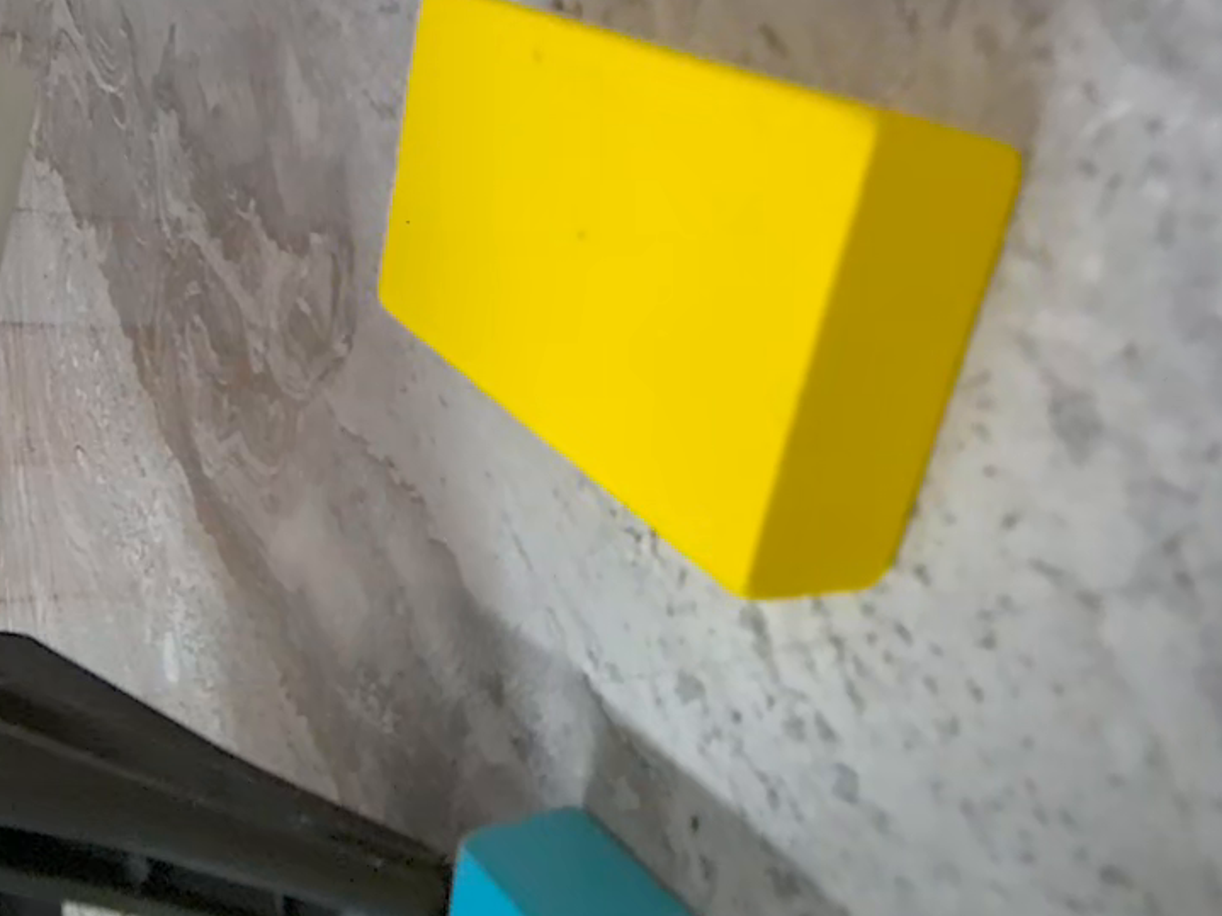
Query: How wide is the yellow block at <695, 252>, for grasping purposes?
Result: The yellow block at <695, 252>: about 29 mm.
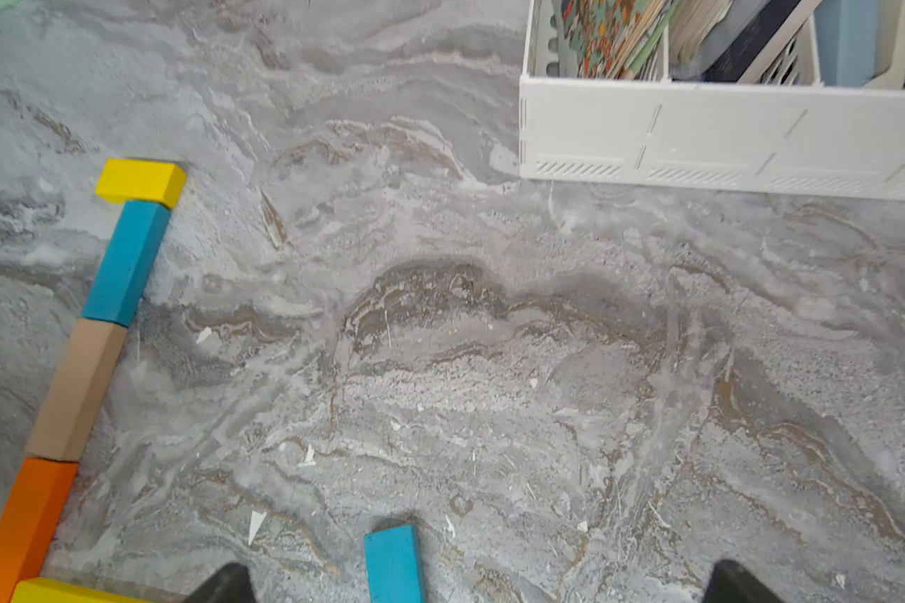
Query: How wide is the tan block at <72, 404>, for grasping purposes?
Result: The tan block at <72, 404>: about 37 mm.
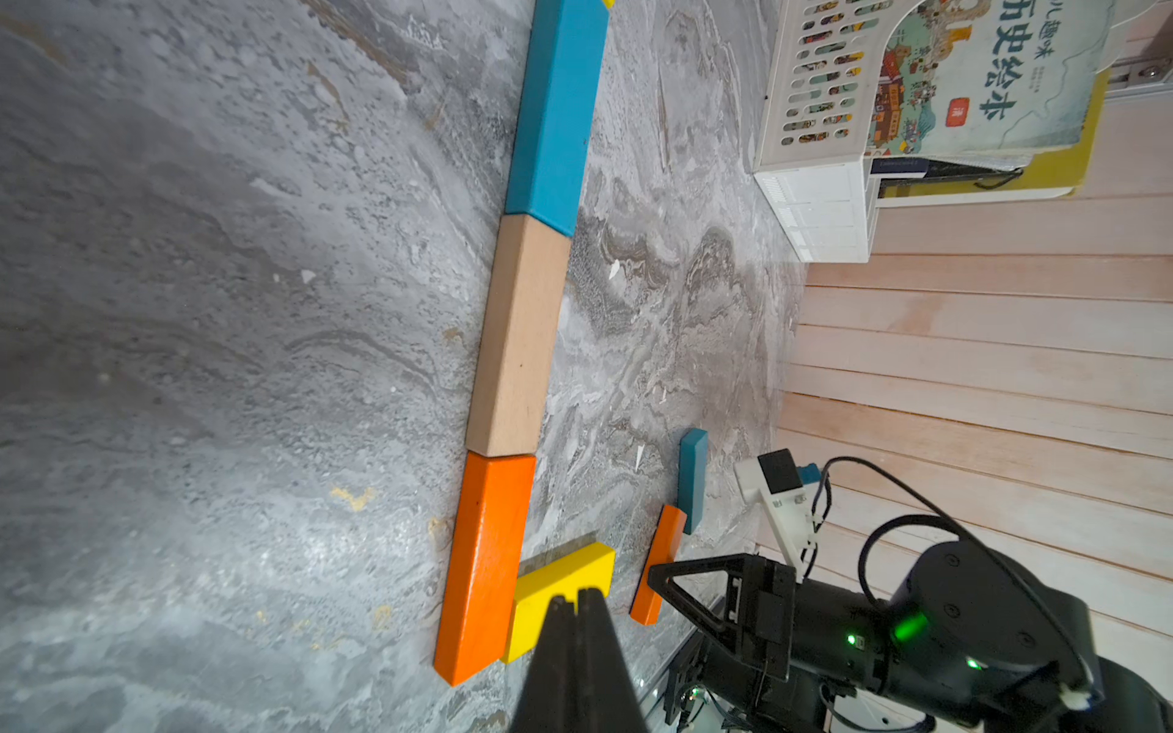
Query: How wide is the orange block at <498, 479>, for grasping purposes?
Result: The orange block at <498, 479>: about 30 mm.
